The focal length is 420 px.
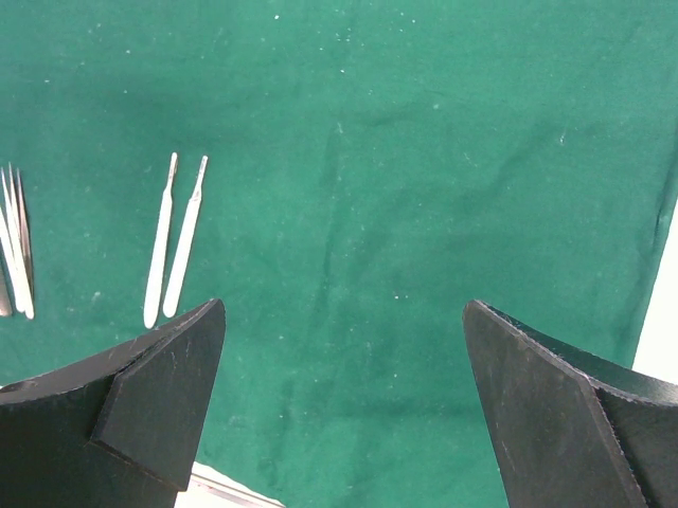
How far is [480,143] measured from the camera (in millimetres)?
237

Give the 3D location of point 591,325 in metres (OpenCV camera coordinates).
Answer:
(0.135, 0.036, 0.228)

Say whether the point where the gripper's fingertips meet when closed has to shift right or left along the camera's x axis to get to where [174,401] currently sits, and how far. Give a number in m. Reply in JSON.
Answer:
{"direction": "left", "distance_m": 0.043}

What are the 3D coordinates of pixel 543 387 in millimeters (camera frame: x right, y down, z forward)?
(43, 28, 90)

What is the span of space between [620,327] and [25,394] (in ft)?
0.83

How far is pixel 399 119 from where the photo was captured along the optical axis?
0.25 metres

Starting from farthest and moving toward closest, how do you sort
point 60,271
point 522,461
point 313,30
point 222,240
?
1. point 60,271
2. point 222,240
3. point 313,30
4. point 522,461

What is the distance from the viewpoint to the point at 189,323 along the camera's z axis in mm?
117

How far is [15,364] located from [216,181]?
0.908 ft

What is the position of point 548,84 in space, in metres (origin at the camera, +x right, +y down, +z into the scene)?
(0.109, -0.096, 0.223)

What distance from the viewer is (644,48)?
208 millimetres

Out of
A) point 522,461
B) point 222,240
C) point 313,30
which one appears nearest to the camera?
point 522,461

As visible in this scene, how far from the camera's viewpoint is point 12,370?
1.258ft

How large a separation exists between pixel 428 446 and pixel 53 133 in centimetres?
37.5

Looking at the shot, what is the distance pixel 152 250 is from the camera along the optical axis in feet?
1.04

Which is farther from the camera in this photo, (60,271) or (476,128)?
(60,271)

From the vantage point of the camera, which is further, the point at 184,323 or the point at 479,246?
the point at 479,246

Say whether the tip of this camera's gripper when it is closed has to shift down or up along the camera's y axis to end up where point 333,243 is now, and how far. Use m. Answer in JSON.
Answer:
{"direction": "up", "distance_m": 0.029}

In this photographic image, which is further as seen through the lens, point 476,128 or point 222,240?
point 222,240

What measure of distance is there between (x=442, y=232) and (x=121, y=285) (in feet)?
0.83

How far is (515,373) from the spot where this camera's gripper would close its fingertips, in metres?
0.06

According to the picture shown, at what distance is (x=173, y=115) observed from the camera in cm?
30.1

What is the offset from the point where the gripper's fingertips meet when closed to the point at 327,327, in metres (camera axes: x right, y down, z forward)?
(-0.012, 0.027, 0.128)

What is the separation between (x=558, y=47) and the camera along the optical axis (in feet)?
0.72

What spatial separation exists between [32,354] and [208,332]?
1.140 ft

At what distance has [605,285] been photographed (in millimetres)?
224

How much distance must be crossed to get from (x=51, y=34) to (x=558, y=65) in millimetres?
374
